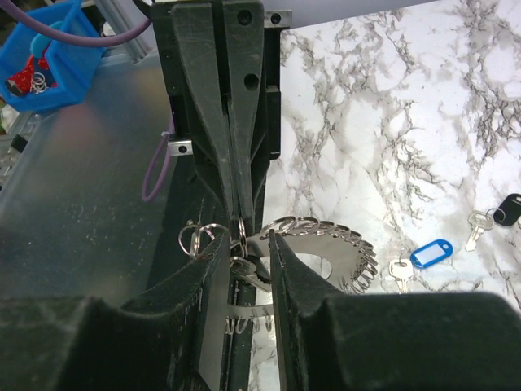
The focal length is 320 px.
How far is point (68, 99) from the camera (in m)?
0.691
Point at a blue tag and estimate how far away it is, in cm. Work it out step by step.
Pixel: (438, 250)
Edge pixels: (413, 263), (450, 244)
Apparent size = √((450 - 413)² + (263 - 244)²) = 42 px
Real size ≈ 4.8 cm
Distance from the camera = focal length · real size / apparent size = 320 · 4.8 / 42 = 36.6 cm
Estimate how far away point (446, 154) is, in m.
0.420
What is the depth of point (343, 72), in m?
0.548
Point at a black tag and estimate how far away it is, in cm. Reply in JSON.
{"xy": [507, 213], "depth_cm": 35.7}
